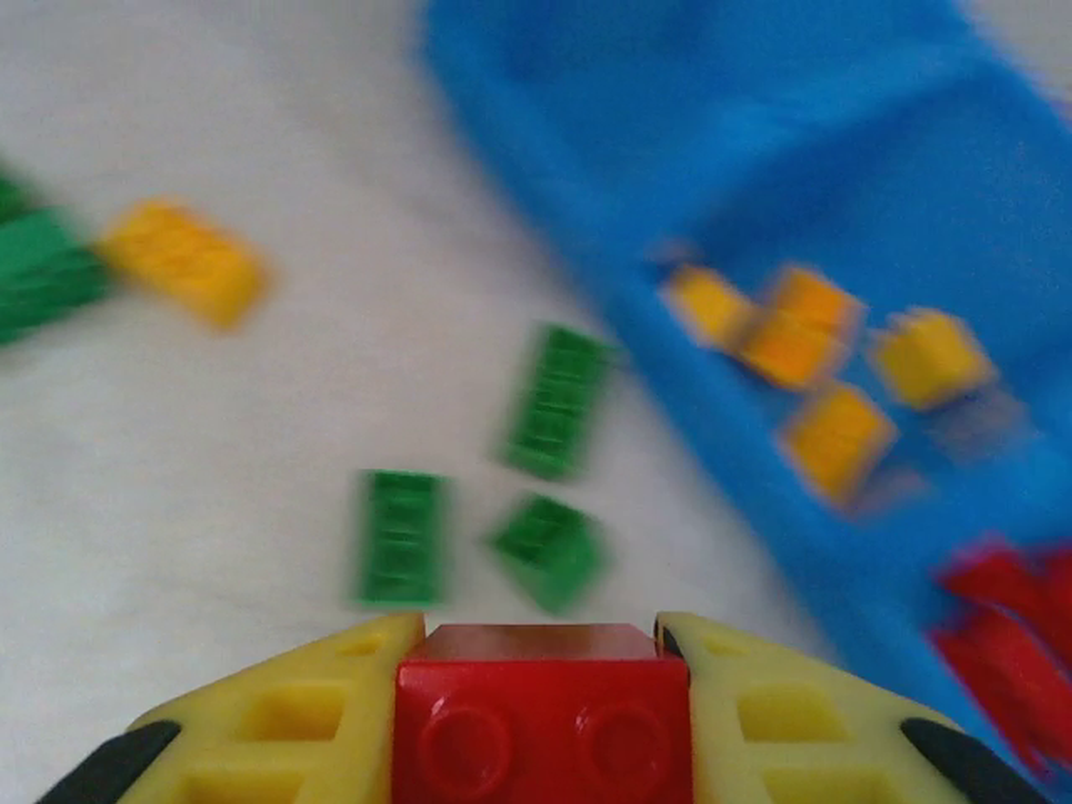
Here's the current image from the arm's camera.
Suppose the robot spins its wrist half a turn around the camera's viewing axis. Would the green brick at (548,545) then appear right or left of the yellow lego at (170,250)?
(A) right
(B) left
B

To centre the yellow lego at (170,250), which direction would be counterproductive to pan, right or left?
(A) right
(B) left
A

